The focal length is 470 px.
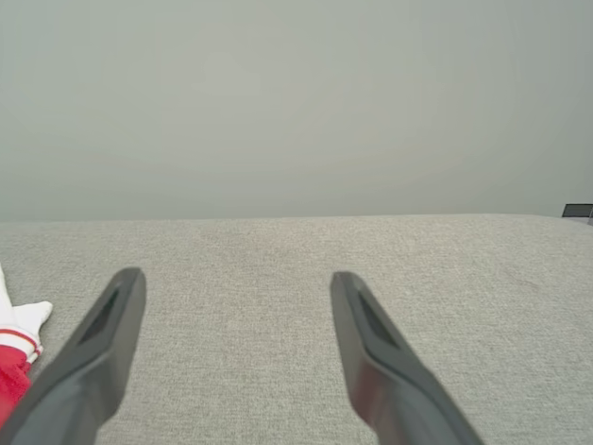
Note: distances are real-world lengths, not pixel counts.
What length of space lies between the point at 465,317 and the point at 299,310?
112 millimetres

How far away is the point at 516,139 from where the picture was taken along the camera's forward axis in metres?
0.64

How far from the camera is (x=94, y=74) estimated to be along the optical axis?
600 millimetres

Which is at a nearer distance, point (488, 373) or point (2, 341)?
point (2, 341)

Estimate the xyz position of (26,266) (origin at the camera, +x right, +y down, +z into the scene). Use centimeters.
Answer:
(-23.1, 3.8, 36.7)

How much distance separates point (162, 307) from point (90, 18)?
1.440 feet

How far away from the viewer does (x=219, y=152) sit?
651 mm

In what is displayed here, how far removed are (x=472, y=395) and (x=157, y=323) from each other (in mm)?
197

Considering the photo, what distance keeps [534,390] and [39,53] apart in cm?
65.6

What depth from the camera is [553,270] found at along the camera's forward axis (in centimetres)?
40.0

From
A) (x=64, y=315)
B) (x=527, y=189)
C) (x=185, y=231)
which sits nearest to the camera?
(x=64, y=315)

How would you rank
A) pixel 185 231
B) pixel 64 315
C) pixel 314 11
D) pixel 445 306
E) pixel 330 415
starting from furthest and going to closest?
pixel 314 11, pixel 185 231, pixel 445 306, pixel 64 315, pixel 330 415

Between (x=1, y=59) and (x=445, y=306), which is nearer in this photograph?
(x=445, y=306)

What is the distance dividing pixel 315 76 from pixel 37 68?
0.38 metres

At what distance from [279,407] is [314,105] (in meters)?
0.45

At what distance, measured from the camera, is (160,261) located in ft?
1.26

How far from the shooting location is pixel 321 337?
0.30 m

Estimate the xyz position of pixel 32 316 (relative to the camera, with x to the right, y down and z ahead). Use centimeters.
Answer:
(-17.9, 6.5, 29.1)

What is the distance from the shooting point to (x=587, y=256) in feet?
1.41

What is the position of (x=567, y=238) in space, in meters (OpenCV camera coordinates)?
(0.243, 0.015, 0.460)

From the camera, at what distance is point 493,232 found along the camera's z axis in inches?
18.15

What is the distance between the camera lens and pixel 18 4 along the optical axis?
55.7 cm

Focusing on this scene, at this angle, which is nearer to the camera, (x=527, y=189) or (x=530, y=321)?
(x=530, y=321)
